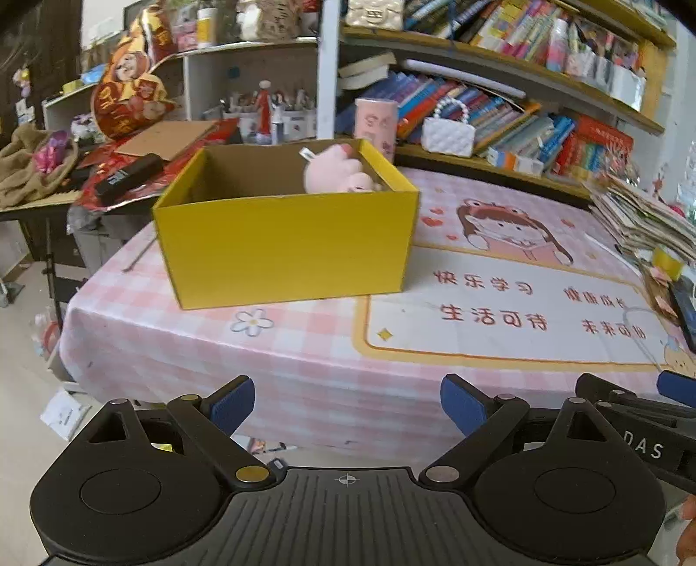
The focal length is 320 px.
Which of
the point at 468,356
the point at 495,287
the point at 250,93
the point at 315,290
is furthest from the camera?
the point at 250,93

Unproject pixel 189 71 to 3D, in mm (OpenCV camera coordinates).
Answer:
(-454, -650, 669)

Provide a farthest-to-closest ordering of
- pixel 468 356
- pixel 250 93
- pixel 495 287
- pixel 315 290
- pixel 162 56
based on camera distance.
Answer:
pixel 250 93 → pixel 162 56 → pixel 495 287 → pixel 315 290 → pixel 468 356

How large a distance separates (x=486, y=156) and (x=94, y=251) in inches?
61.18

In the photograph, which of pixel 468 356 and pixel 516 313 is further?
pixel 516 313

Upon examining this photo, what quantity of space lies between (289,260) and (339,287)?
6.3cm

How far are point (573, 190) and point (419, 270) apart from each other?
0.658 metres

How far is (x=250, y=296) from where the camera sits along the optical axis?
32.2cm

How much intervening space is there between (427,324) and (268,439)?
0.800 feet

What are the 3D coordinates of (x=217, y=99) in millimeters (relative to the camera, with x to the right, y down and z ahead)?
(-427, -653, 842)

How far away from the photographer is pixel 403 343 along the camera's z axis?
0.305 meters

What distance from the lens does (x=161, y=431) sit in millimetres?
79

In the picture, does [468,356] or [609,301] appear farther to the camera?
[609,301]

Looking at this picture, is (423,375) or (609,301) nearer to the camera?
(423,375)

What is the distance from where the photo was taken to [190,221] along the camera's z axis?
0.255 metres

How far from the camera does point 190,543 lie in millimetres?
38

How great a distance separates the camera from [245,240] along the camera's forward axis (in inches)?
11.00

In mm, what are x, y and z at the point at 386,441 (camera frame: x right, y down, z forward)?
(41, 157, 337)

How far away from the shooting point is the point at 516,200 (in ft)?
2.134

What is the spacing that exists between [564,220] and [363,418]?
63.2cm

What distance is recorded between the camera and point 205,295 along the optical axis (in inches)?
12.23

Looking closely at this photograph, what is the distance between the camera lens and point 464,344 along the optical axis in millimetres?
308

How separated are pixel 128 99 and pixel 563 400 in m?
1.126
